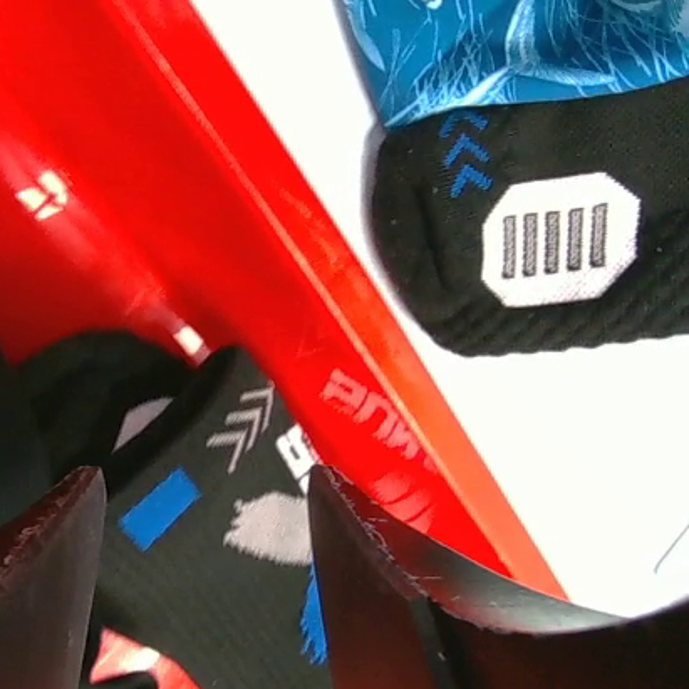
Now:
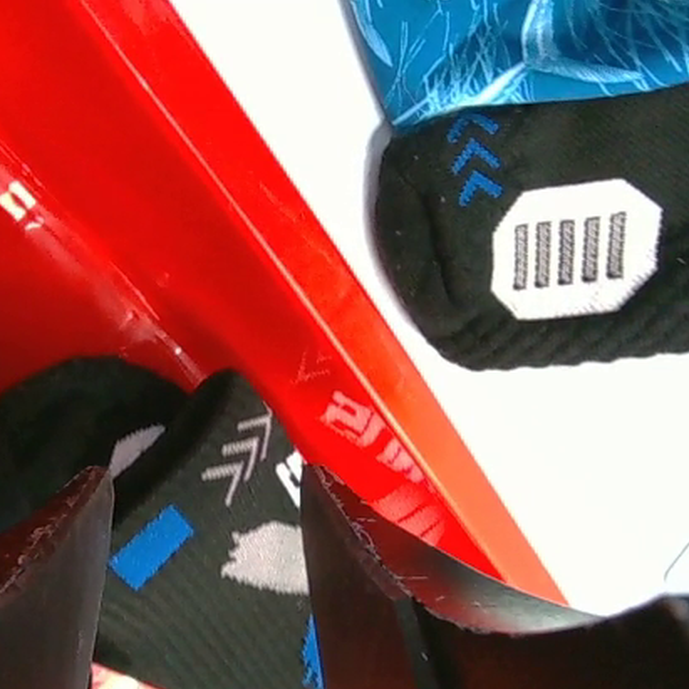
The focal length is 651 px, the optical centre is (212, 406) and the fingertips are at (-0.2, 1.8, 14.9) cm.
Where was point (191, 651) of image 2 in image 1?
[195, 616]
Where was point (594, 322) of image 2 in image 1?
[578, 309]
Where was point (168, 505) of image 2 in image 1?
[176, 468]
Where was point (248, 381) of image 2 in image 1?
[252, 356]
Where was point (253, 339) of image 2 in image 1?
[257, 312]
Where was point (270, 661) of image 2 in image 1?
[271, 630]
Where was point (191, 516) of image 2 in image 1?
[197, 481]
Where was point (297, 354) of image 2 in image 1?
[298, 332]
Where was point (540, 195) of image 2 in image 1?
[527, 187]
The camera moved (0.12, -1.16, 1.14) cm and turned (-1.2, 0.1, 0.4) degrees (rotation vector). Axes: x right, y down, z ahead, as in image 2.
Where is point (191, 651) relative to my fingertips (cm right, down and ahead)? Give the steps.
In image 1: (195, 616)
Lens distortion: small
Corrected for the turn = (195, 616) rotated by (1.2, -0.1, -0.4) degrees = (195, 601)
Parallax in y = 601 − 651 = -50 px
Pixels from centre = 601 − 406 = 195 px
Depth = (focal length × move down − pixels from centre × move ahead) / parallax = (651 × (-1.16) − 195 × 1.14) / (-50) = (-755.16 − 222.3) / (-50) = -977.46 / (-50) = 19.5 cm
Right of the camera = (x − centre x) × depth / focal length = (191 − 212) × 19.5 / 651 = -0.6 cm
Down from the camera = (y − centre y) × depth / focal length = (651 − 406) × 19.5 / 651 = 7.3 cm
From the fingertips = (right, down, depth) − fingertips = (-0.6, 7.3, 19.5) − (-0.2, 1.8, 14.9) = (-0.4, 5.5, 4.6) cm
Is that point where the fingertips would close? no
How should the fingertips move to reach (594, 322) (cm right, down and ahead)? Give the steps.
In image 1: (578, 309)
Lens distortion: small
Corrected for the turn = (578, 309) rotated by (1.2, -0.1, -0.4) degrees = (577, 293)
Parallax in y = 293 − 322 = -29 px
Pixels from centre = 293 − 406 = -113 px
Depth = (focal length × move down − pixels from centre × move ahead) / parallax = (651 × (-1.16) − (-113) × 1.14) / (-29) = (-755.16 − (-128.82)) / (-29) = -626.34 / (-29) = 21.6 cm
Right of the camera ≈ 13.0 cm
Down from the camera ≈ -2.8 cm
From the fingertips = (right, down, depth) − fingertips = (13.0, -2.8, 21.6) − (-0.2, 1.8, 14.9) = (13.2, -4.6, 6.7) cm
Is that point where the fingertips would close? no
